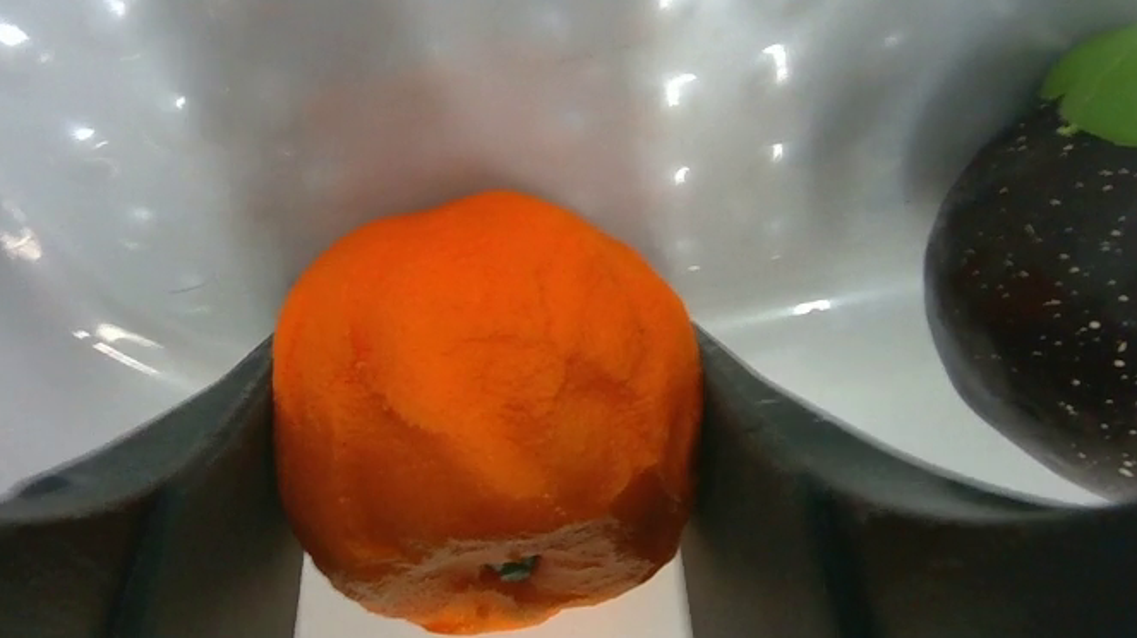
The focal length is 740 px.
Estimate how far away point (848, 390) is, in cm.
15.4
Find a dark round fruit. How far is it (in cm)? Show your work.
Pixel: (1072, 271)
Edge pixels: (1073, 134), (1073, 481)
Apparent size = 481 − 134 = 347 px
True size ≈ 4.7 cm
Depth = focal length × true size ÷ apparent size = 740 × 4.7 ÷ 347 = 10.0 cm
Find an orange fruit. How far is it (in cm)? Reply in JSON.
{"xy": [486, 361], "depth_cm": 9.7}
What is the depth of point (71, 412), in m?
0.144
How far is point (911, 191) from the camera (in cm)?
13.3
